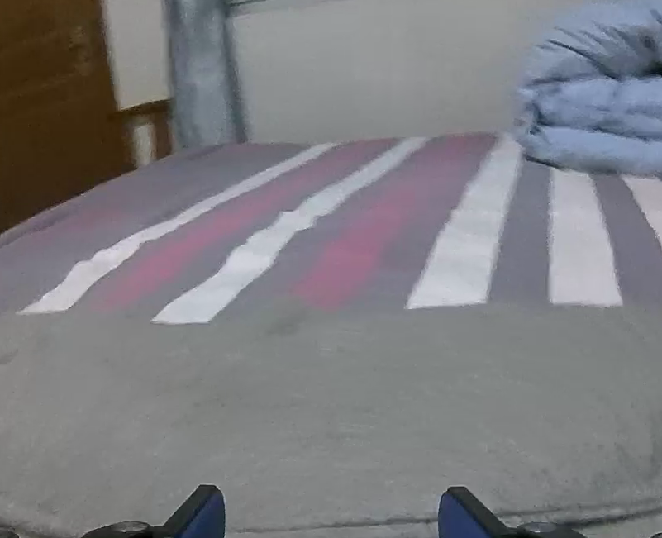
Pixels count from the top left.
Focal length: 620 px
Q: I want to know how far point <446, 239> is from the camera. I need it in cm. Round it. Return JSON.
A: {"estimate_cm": 56}
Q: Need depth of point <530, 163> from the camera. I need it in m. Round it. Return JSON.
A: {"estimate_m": 0.86}
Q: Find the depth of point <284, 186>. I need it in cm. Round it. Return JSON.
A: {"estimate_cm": 90}
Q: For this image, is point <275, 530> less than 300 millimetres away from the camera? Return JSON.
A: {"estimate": true}
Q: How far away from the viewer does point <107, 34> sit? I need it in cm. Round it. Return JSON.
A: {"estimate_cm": 184}
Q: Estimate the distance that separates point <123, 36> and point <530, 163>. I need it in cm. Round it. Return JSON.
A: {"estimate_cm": 150}
